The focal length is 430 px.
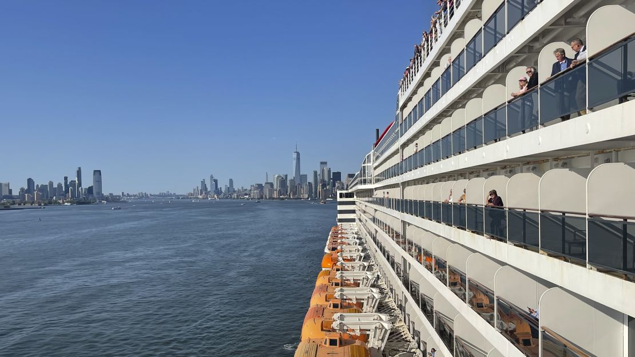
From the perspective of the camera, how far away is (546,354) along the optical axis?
8.67m

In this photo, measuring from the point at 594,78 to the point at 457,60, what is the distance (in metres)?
8.57

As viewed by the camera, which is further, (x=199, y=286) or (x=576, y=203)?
(x=199, y=286)

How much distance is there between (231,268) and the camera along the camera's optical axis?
5838cm

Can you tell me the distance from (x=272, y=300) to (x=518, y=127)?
119 feet

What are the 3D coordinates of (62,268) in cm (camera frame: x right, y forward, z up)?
(-3542, 5984, -1244)

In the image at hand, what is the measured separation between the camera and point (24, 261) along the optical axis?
6588 cm

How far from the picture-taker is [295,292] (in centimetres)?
4516

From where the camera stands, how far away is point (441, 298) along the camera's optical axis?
57.7 feet

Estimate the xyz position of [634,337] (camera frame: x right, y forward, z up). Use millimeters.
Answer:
(5733, 7781, -2879)

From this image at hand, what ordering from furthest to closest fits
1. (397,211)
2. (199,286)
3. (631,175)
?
(199,286) > (397,211) > (631,175)

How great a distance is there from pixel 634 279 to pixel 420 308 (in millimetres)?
14083

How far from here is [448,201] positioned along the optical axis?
16.2 m

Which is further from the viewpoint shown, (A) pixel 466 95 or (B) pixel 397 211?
(B) pixel 397 211

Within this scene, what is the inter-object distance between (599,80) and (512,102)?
11.3ft

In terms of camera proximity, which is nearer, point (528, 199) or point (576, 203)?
point (576, 203)

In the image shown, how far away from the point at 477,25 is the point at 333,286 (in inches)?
979

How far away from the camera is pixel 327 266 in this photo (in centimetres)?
4719

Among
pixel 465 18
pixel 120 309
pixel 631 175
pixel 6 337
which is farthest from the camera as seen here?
pixel 120 309

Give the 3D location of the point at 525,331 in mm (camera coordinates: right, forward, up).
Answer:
(4724, 9781, -3476)

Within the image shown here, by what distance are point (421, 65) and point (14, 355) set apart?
108ft

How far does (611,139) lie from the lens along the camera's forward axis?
663 cm

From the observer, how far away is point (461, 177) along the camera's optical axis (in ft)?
60.6
